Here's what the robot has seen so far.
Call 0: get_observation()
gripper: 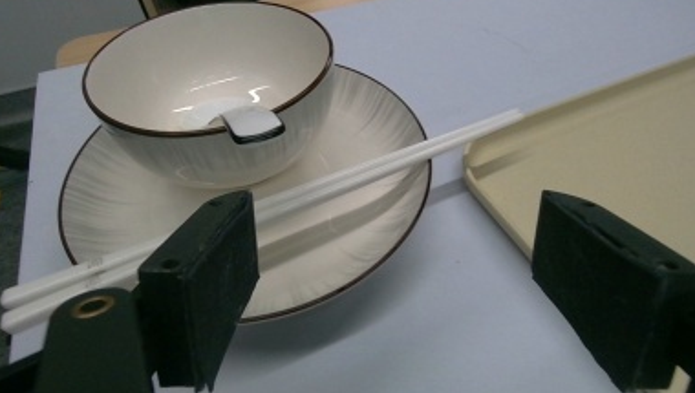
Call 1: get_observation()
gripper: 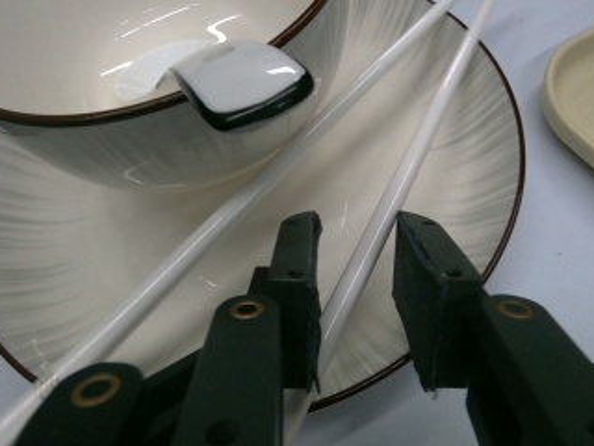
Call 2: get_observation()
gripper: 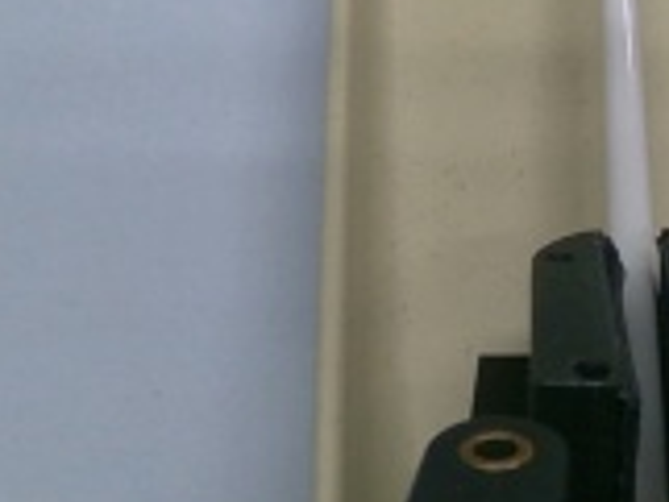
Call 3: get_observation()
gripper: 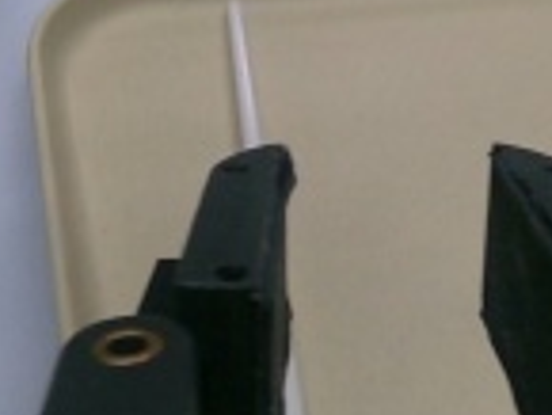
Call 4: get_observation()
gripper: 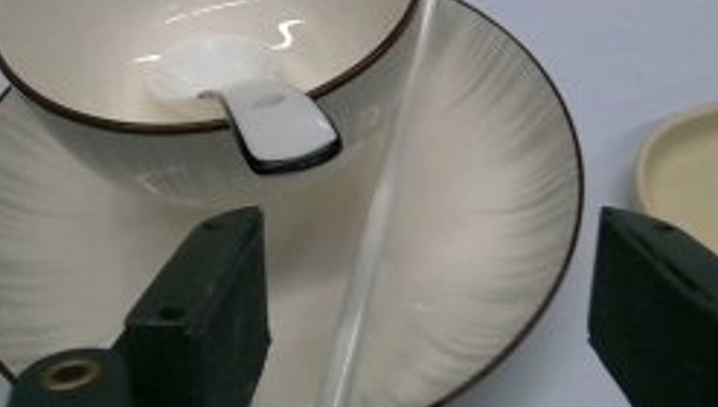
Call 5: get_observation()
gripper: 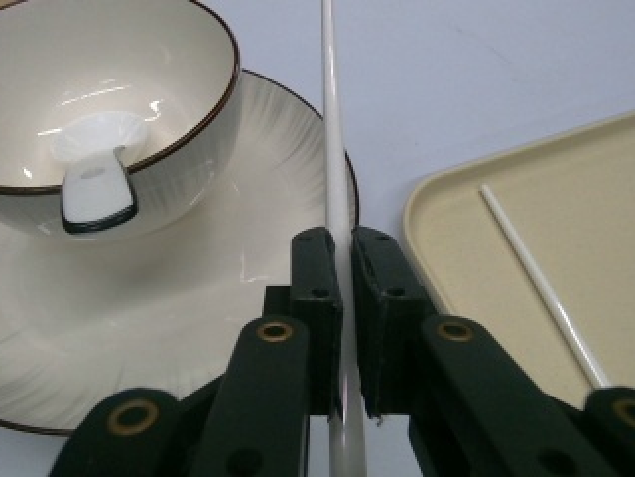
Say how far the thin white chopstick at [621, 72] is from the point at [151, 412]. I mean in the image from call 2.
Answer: approximately 8.3 cm
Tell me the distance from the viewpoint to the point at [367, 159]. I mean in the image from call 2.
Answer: approximately 12.7 cm
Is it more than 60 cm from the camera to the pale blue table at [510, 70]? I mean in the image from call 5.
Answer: no
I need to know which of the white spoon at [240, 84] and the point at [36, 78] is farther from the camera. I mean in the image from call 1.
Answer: the point at [36, 78]
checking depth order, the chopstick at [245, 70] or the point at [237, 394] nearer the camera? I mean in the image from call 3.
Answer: the point at [237, 394]
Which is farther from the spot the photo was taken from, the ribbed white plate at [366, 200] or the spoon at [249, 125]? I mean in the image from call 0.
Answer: the ribbed white plate
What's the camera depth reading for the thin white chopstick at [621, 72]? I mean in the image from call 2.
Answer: approximately 13.5 cm
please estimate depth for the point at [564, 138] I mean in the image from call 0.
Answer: approximately 24.8 cm
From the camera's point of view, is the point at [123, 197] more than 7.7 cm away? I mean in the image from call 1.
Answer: yes
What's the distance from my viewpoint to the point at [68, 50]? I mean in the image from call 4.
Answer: approximately 18.3 cm
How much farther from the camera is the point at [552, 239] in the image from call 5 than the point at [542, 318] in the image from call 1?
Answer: 14.7 cm
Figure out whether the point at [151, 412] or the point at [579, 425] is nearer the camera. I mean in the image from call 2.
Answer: the point at [579, 425]
